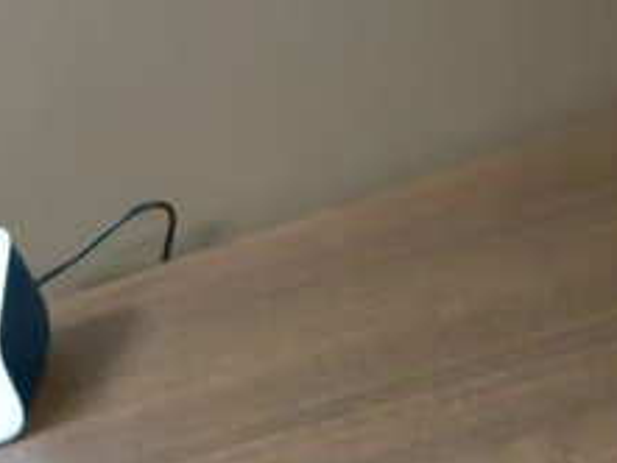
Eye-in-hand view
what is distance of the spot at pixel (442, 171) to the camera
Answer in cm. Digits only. 61.9
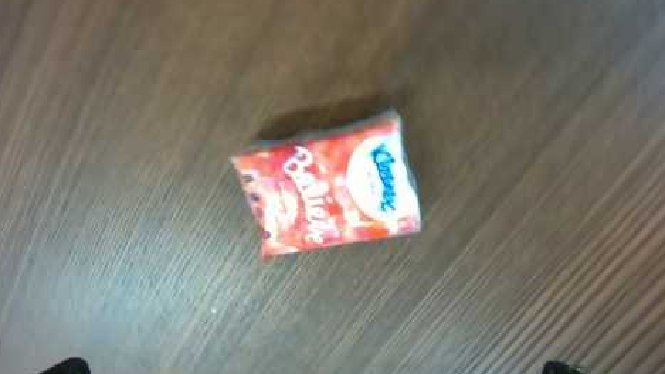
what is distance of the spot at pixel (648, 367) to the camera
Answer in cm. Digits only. 23.5
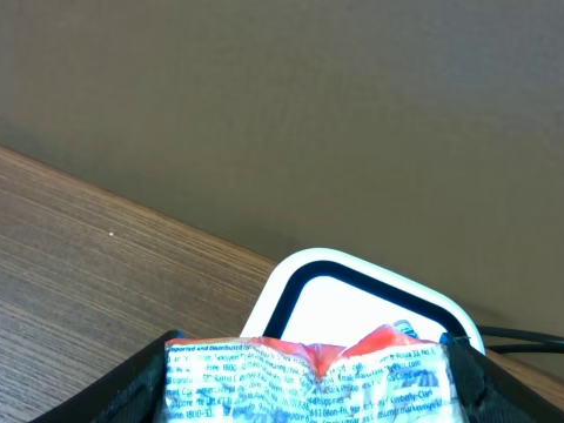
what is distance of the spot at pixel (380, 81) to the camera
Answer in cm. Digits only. 19.1
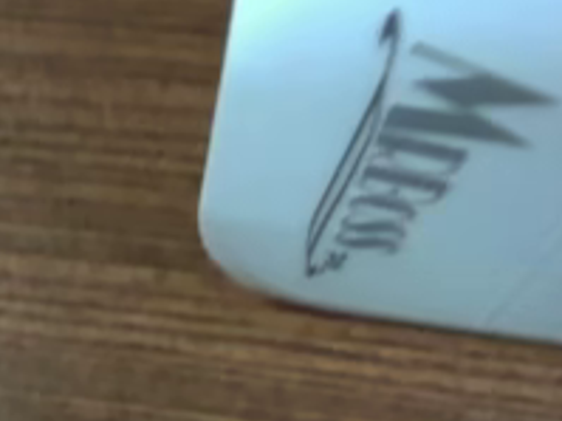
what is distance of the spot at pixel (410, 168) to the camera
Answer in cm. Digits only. 8.8
